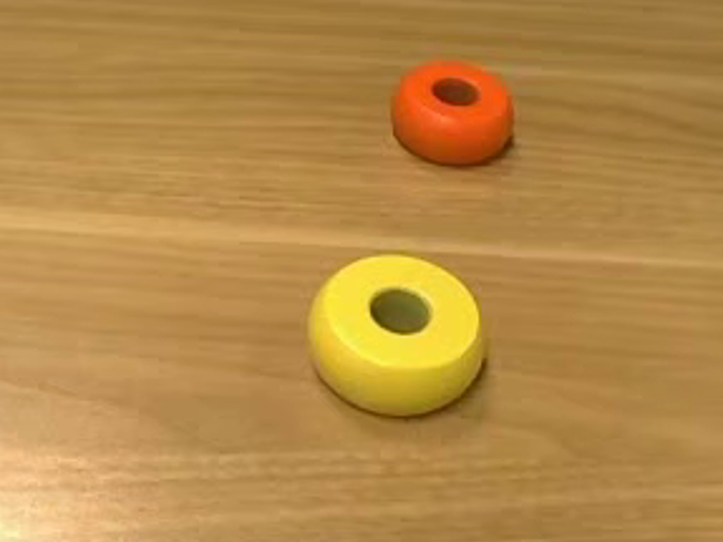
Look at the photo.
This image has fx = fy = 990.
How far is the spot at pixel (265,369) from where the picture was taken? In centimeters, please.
Approx. 27.0 centimeters.
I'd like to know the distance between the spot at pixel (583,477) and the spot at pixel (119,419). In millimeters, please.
Approx. 121 millimeters.
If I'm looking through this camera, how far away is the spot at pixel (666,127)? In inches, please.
Approx. 15.1 inches.
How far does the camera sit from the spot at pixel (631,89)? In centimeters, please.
Approx. 40.0 centimeters.
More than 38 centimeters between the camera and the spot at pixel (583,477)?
Nope.
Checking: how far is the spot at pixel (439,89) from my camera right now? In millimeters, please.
Approx. 351 millimeters.
